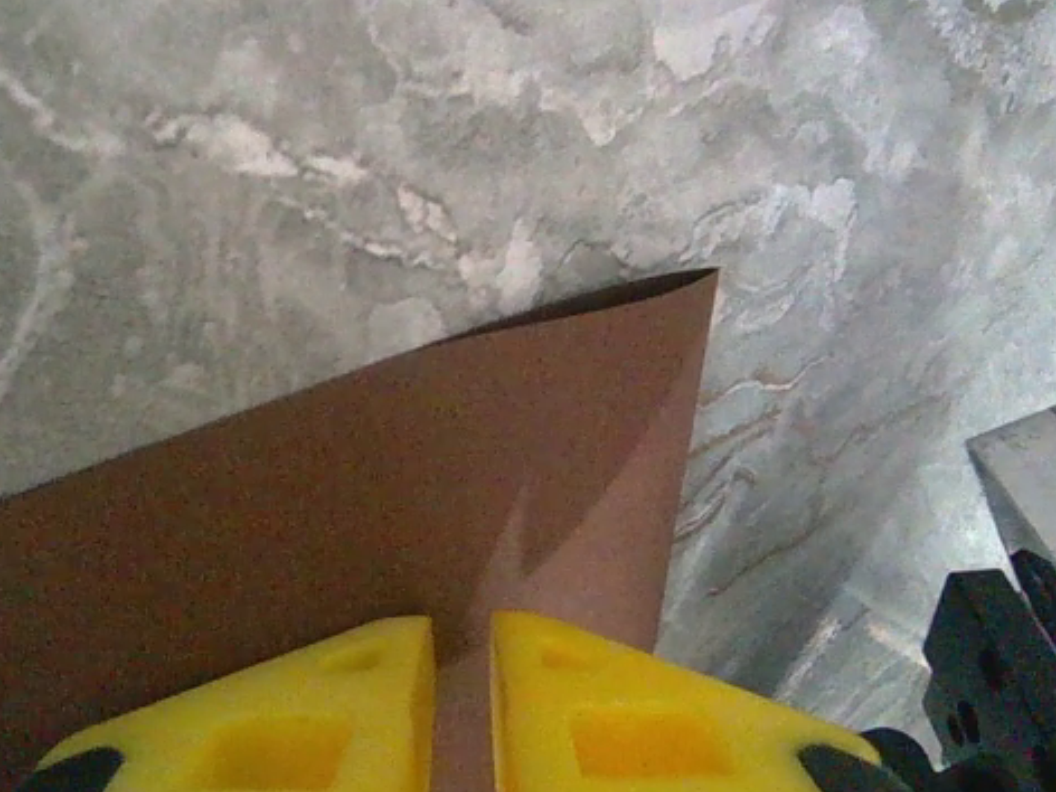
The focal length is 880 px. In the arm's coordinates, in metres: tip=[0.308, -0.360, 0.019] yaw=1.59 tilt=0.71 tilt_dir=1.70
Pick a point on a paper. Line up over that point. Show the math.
Paper: pixel (276, 555)
Where the gripper would land: (449, 657)
Offset right in the image ~ -0.019 m
Offset up in the image ~ 0.022 m
Image right, in the arm's axes = (cos(yaw), sin(yaw)) = (cos(1.59), sin(1.59)) = (-0.019, 1.000)
Image up, in the arm's axes = (-sin(yaw), cos(yaw)) = (-1.000, -0.019)
Move = offset right * image right + offset up * image up = -0.019 * (-0.019, 1.000) + 0.022 * (-1.000, -0.019) = (-0.022, -0.019) m
Target = tip + move = (0.308, -0.360) + (-0.022, -0.019) = (0.286, -0.379) m
Distance to move = sqrt((-0.022)**2 + (-0.019)**2) = 0.029 m
Lined up to begin with (within 0.02 m)? 0.029 >= 0.02, so no
